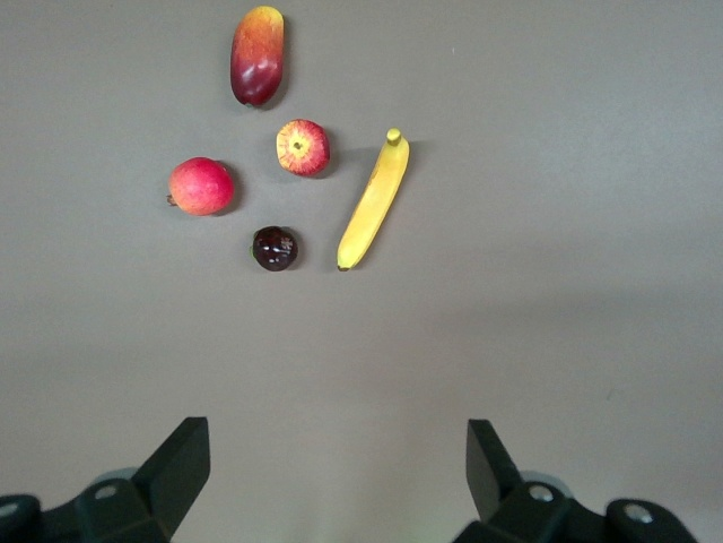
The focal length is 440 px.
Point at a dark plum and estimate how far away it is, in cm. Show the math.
Location: (275, 249)
Edges: (252, 248), (297, 248)
Apparent span = 297 − 252 = 45 px
Physical span ≈ 5.9 cm
Distance = focal length × physical span / apparent span = 440 × 5.9 / 45 = 57.7 cm
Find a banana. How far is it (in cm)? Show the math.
Location: (388, 174)
Edges: (344, 271), (403, 137)
Apparent span = √((403 − 344)² + (271 − 137)²) = 146 px
Physical span ≈ 18.3 cm
Distance = focal length × physical span / apparent span = 440 × 18.3 / 146 = 55.2 cm
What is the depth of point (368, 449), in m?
0.663
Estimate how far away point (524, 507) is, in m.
0.100
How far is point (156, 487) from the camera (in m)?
0.115
